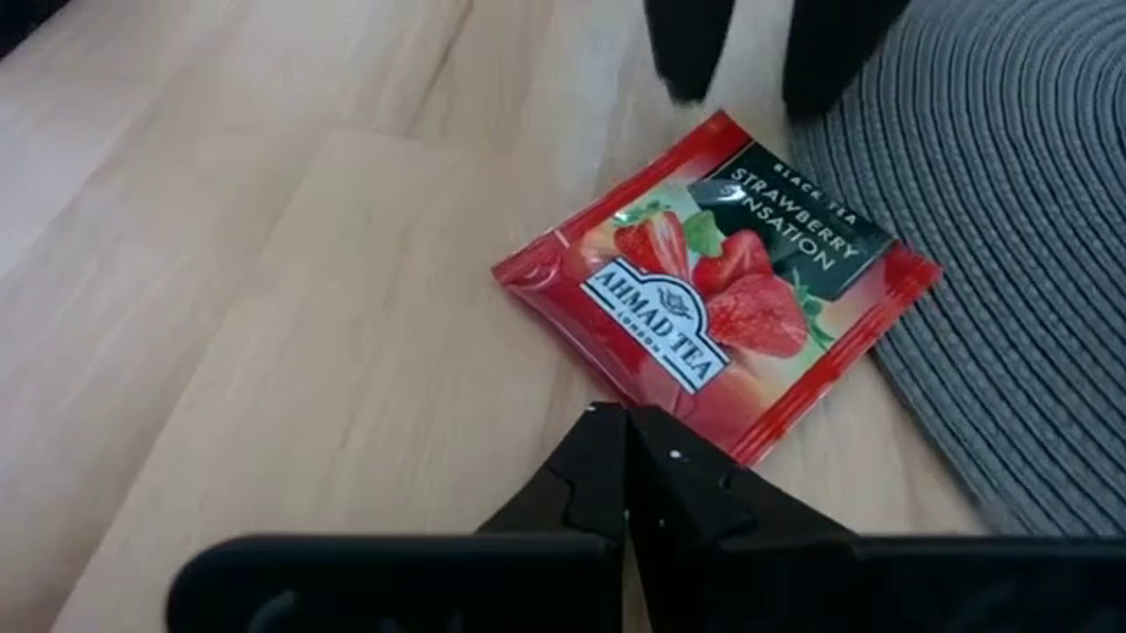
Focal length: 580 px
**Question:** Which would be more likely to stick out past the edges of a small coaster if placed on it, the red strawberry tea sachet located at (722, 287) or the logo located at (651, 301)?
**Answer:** the red strawberry tea sachet

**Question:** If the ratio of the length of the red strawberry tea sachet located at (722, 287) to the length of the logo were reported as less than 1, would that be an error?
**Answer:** yes

